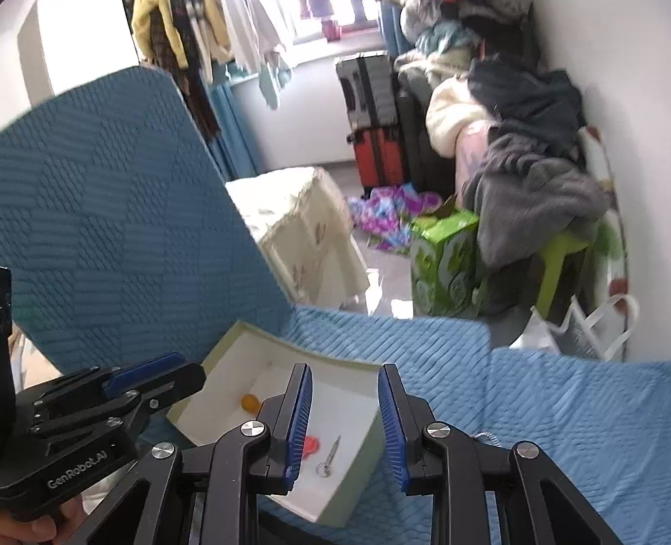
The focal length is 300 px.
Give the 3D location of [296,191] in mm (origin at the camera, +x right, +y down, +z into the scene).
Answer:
(-93, -195, 698)

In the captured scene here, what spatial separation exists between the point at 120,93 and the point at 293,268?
48.1cm

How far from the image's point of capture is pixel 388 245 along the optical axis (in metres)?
1.311

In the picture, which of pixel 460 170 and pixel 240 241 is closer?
pixel 240 241

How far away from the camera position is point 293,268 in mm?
644

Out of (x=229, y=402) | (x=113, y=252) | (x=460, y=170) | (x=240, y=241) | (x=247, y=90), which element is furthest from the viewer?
(x=247, y=90)

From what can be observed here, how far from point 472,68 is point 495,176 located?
0.448 m

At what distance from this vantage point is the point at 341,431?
353 mm

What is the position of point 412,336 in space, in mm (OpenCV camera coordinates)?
(120, 99, 449)

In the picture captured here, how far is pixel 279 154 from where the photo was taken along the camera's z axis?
2318mm

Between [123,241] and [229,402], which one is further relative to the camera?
[229,402]

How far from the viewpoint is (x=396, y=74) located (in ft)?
3.991

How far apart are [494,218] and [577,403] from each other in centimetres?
47.2

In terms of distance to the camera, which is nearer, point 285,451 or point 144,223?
point 285,451

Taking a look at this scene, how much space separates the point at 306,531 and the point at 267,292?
375 millimetres

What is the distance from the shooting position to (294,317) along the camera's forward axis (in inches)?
21.34

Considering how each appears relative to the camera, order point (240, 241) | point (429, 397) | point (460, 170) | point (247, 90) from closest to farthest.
point (429, 397), point (240, 241), point (460, 170), point (247, 90)

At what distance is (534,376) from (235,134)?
7.887 ft

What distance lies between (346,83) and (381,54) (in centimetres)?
23.1

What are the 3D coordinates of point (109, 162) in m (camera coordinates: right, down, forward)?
(-0.263, -0.135, 0.259)

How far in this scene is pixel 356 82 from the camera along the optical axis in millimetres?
1243

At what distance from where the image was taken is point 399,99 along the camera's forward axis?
1217 millimetres

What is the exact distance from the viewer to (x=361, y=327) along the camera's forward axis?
49.0cm
